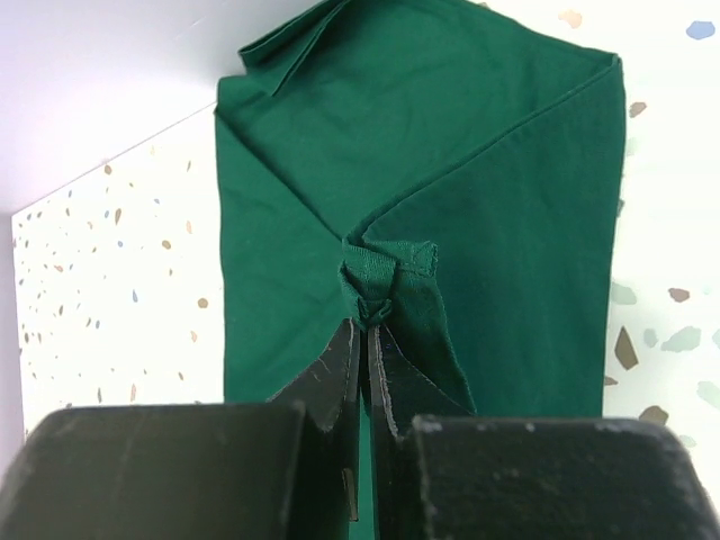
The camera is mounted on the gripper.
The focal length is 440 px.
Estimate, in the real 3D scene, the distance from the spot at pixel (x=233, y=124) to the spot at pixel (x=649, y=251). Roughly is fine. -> Approx. 0.38 m.
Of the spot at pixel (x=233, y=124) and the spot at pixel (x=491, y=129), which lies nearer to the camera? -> The spot at pixel (x=491, y=129).
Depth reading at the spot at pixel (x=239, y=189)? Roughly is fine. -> Approx. 0.44 m.
